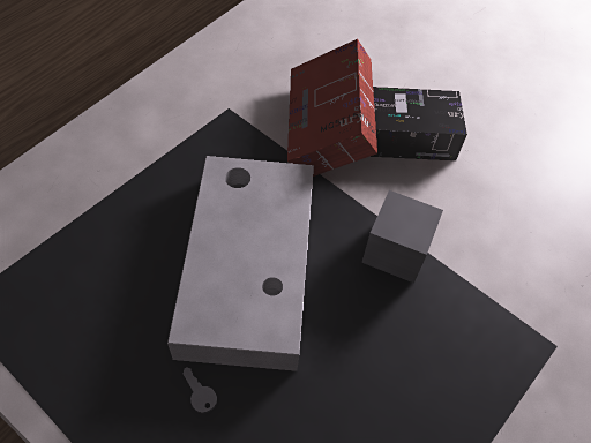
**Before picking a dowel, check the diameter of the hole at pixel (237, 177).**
Approximately 2 cm.

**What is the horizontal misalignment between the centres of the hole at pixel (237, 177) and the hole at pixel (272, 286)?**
Approximately 11 cm.

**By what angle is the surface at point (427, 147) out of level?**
Approximately 90°.

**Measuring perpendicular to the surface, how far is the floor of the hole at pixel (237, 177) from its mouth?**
Approximately 2 cm.

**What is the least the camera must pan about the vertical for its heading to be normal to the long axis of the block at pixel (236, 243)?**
Approximately 86°.

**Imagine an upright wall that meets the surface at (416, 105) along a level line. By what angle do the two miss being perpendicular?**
Approximately 0°.

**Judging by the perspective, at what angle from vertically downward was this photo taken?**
Approximately 34°.

